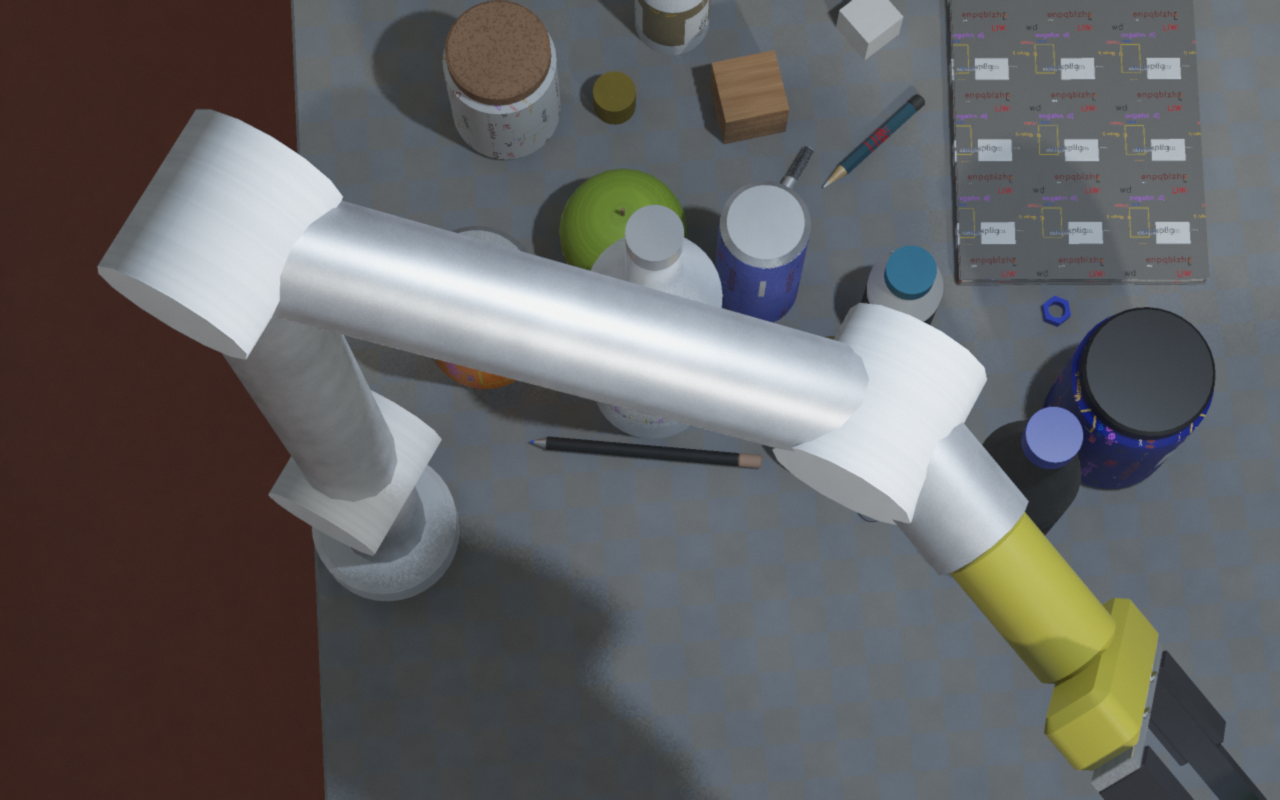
1. I want to know how far the nut at [1059, 303] is from the camera. [metres] Roughly is fine.
About 1.6 metres.
2. Tell me how far it is between the spot at pixel [451, 141] and the block at [749, 97]. [metres] Roughly is fine.
About 0.2 metres.
3. Find the distance between the nut at [1059, 303] and the jar at [502, 79]. [metres] Roughly is fine.
About 0.4 metres.
4. Range to the jar at [502, 79] in metres? Roughly is fine.
About 1.5 metres.
5. What distance separates the block at [749, 97] from the camera in metres? Roughly is fine.
About 1.6 metres.
6. Can you estimate how far the pencil at [877, 138] is from the spot at pixel [438, 572] in metres? Roughly is fine.
About 0.4 metres.
7. How far is the pencil at [877, 138] from me, looking through this camera in metres? Roughly is fine.
About 1.6 metres.
8. distance from the spot at pixel [639, 668] to the spot at pixel [188, 75] in metres? Roughly is fine.
About 1.2 metres.
